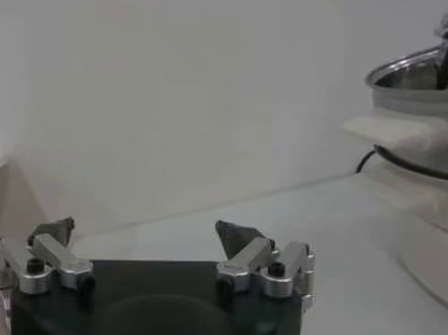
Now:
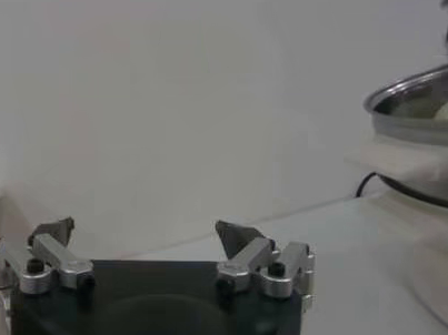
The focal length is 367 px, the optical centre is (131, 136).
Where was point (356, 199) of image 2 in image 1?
[355, 174]
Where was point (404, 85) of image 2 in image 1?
[407, 62]
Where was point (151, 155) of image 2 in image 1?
[155, 127]
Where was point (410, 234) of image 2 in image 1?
[401, 203]
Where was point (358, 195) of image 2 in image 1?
[358, 171]
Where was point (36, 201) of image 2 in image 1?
[41, 168]
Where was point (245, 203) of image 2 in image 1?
[245, 177]
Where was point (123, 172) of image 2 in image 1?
[127, 142]
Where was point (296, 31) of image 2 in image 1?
[305, 6]
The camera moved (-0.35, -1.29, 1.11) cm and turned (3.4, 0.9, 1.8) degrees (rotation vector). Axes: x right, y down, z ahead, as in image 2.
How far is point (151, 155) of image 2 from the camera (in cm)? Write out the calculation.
In image 1: (155, 127)
Lens distortion: small
Without the rotation = (155, 127) rotated by (-3.4, -0.9, -1.8) degrees = (149, 148)
Disparity in y = 148 − 155 = -7 px, too small to triangulate
Depth by eye ≈ 64.8 cm
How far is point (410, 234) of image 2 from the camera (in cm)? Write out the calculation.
In image 1: (401, 203)
Lens distortion: small
Without the rotation = (401, 203) rotated by (-3.4, -0.9, -1.8) degrees = (398, 216)
Disparity in y = 216 − 234 = -18 px
Pixels from centre = 216 − 136 = 80 px
Depth = (focal length × move down − pixels from centre × move ahead) / disparity = (367 × (-1.29) − 80 × 1.11) / (-18) = (-473.43 − 88.8) / (-18) = -562.23 / (-18) = 31.2 cm
